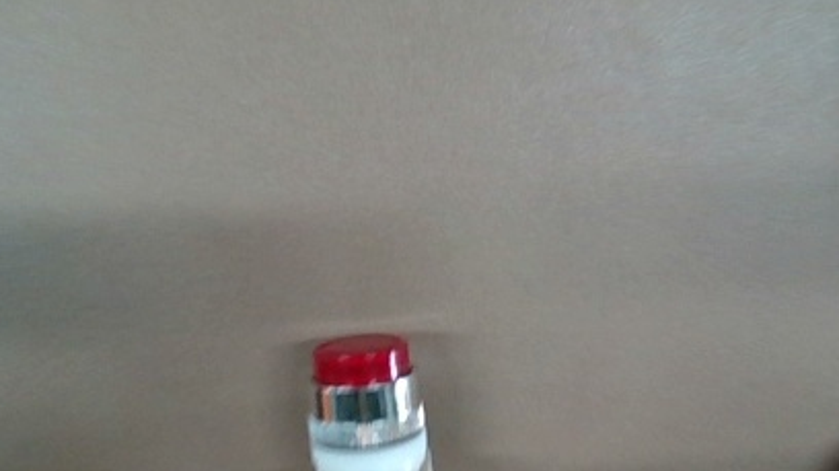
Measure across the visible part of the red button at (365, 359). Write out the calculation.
True span ≈ 2.2 cm
Edge pixels: (314, 365), (408, 355)
Apparent span = √((408 - 314)² + (365 - 355)²) = 95 px
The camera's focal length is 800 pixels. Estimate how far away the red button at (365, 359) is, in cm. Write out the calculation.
Distance from the camera = focal length × true span / apparent span = 800 × 2.2 / 95 = 18.5 cm
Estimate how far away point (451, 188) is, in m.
0.200
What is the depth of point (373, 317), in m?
0.206
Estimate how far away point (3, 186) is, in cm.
19.5
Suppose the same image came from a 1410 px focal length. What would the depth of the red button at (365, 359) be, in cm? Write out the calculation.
Distance from the camera = focal length × true span / apparent span = 1410 × 2.2 / 95 = 32.7 cm
